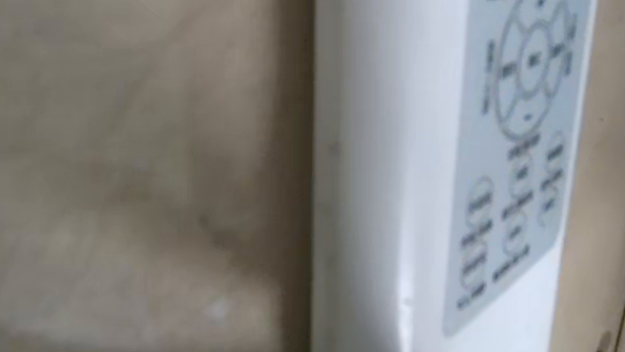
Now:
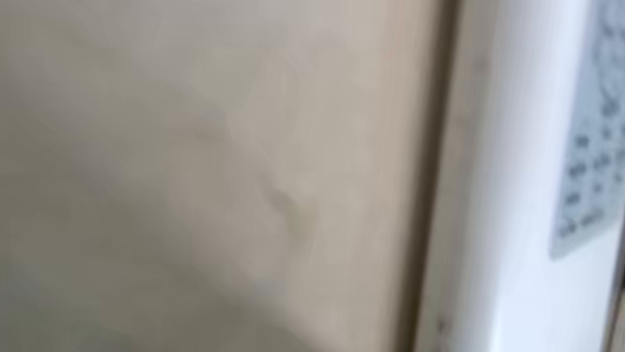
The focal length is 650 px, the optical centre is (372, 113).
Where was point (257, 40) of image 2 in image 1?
[180, 97]
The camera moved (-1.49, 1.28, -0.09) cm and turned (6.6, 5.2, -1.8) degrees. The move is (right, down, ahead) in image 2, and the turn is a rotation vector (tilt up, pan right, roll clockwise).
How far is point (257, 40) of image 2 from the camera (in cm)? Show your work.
Match in image 1: (180, 97)
Lens distortion: small
Without the rotation = (180, 97) rotated by (-6.6, -5.2, 1.8) degrees = (113, 166)
Shift in x = 113 - 257 = -144 px
Pixels from centre = 113 - 372 = -259 px
Depth = (focal length * move right - pixels from centre * move ahead) / shift = (650 * (-1.49) - (-259) * (-0.09)) / (-144) = (-968.5 - 23.31) / (-144) = -991.81 / (-144) = 6.9 cm
